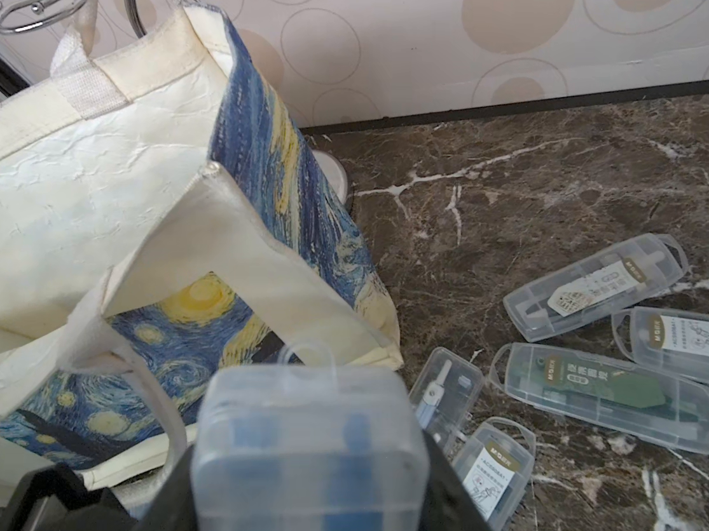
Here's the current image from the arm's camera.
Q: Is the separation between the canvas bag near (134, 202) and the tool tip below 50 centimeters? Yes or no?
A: Yes.
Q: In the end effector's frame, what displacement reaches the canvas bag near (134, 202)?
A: Left 14.7 centimeters, then down 6.0 centimeters, then forward 25.8 centimeters.
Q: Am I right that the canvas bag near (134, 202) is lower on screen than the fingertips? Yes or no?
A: No.
